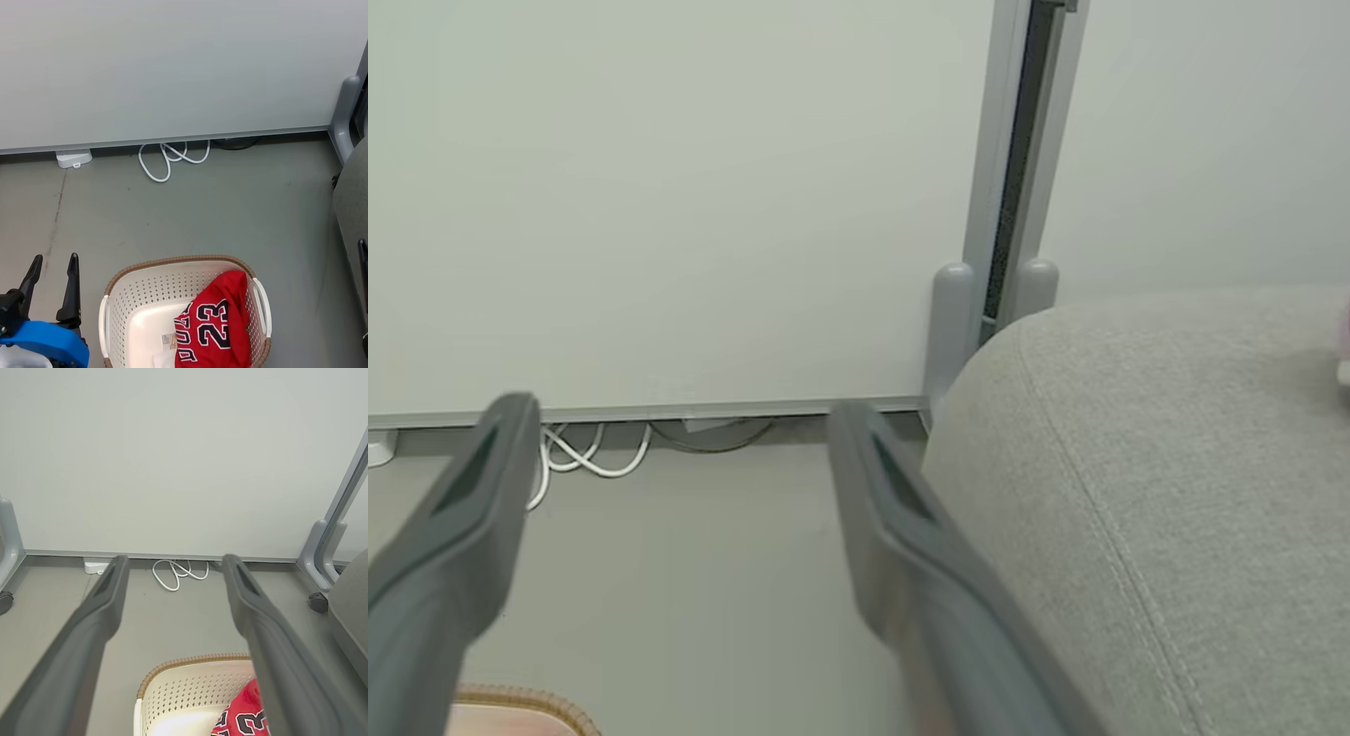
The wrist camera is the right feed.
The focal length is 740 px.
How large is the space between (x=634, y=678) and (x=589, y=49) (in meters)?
0.546

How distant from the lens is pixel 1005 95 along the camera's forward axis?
0.680 meters

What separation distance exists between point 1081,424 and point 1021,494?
4.4 centimetres

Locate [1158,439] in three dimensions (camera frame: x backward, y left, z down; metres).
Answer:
(-0.361, -0.130, 0.033)

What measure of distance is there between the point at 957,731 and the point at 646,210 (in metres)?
0.675

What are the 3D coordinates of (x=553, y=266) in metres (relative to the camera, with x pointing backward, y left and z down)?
(-0.694, 0.307, -0.104)

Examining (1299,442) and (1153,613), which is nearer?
(1153,613)

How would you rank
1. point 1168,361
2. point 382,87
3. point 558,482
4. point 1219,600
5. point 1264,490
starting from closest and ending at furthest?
point 1219,600, point 1264,490, point 1168,361, point 382,87, point 558,482

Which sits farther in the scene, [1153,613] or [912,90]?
[912,90]

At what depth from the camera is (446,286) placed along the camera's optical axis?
0.685 m

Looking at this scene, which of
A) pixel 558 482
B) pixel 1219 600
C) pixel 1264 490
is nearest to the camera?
pixel 1219 600

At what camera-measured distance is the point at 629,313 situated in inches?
28.99

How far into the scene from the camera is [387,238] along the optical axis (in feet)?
2.126

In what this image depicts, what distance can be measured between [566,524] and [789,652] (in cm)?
28.3

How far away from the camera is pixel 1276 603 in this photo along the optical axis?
0.282 metres

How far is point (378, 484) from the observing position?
76.6 cm

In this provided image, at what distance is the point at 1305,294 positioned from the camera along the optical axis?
488 mm

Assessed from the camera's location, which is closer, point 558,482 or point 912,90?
point 912,90

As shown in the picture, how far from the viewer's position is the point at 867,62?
0.642 meters

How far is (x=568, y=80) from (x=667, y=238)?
172 mm

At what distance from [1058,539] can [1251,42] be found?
0.537 m

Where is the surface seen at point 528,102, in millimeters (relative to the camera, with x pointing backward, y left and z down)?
(-607, 291, -239)

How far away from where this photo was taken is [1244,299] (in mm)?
479
